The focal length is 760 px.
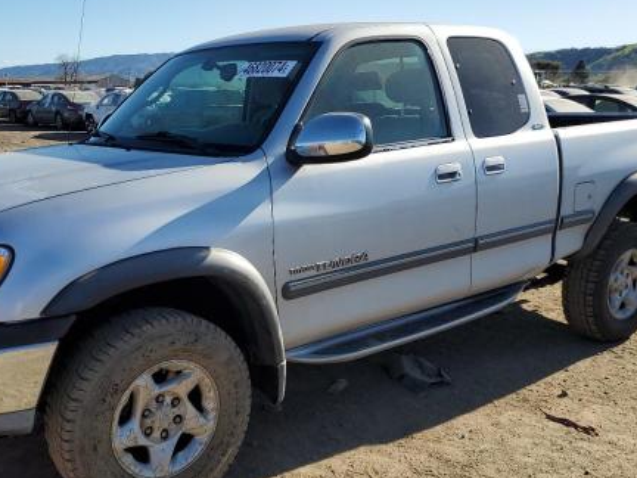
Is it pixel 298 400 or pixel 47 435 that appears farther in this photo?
pixel 298 400

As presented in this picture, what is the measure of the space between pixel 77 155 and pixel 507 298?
2502 millimetres

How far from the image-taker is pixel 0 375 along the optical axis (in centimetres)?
248

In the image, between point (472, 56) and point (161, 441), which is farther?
point (472, 56)

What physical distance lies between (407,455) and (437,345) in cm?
154

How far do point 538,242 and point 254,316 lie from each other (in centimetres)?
209

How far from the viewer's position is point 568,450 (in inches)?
147

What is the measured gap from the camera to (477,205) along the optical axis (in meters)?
4.00

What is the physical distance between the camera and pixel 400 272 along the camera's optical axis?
3.72m

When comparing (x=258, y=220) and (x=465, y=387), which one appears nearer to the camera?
(x=258, y=220)

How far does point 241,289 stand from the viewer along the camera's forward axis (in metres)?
3.02

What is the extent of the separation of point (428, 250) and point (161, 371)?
1.53 m

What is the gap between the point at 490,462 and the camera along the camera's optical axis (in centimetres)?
357

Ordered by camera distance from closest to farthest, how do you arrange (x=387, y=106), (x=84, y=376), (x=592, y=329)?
1. (x=84, y=376)
2. (x=387, y=106)
3. (x=592, y=329)

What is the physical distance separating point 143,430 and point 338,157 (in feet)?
4.53

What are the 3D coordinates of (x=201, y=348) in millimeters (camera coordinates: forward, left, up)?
(2938, 461, -432)

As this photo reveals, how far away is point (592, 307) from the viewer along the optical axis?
496cm

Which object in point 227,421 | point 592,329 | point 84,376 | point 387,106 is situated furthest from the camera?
point 592,329

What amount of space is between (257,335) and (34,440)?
1353 millimetres

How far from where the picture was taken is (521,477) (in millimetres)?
3447

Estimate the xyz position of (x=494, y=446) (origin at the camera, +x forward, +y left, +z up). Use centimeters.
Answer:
(374, -86, -102)

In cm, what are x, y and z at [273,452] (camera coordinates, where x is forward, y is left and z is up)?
(361, 22, -103)

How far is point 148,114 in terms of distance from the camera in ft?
13.0
